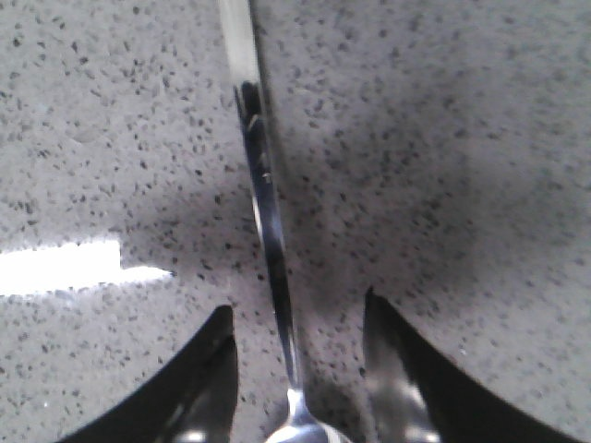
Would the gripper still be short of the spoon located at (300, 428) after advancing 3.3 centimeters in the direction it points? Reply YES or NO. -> NO.
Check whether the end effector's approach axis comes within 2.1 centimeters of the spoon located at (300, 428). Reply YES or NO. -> NO.
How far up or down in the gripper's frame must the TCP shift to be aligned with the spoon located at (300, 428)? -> Down: 5.2 centimeters.
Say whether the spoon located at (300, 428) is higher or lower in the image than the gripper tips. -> Lower.
